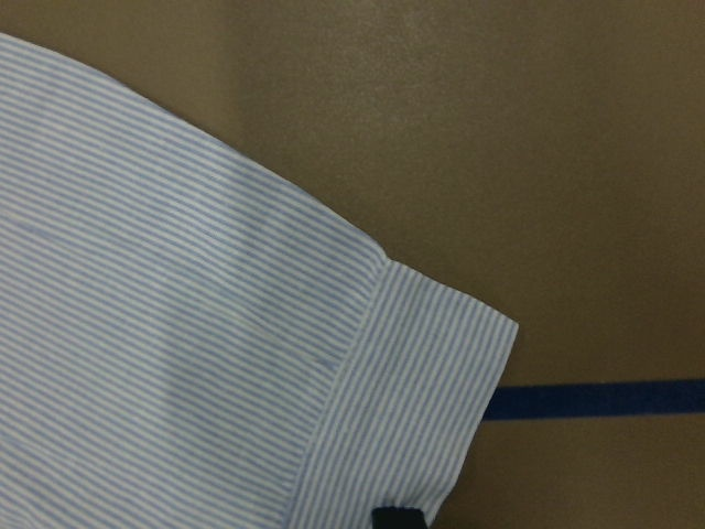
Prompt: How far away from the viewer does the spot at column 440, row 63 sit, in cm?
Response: Seen from the camera, the spot at column 440, row 63 lies at a depth of 15.6 cm.

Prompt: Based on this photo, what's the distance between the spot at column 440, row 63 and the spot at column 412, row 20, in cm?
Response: In the real scene, the spot at column 440, row 63 and the spot at column 412, row 20 are separated by 1.6 cm, point to point.

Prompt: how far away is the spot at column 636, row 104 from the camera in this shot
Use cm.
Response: Seen from the camera, the spot at column 636, row 104 lies at a depth of 15.3 cm.

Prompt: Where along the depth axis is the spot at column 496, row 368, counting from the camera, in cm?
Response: The camera is separated from the spot at column 496, row 368 by 15.1 cm.

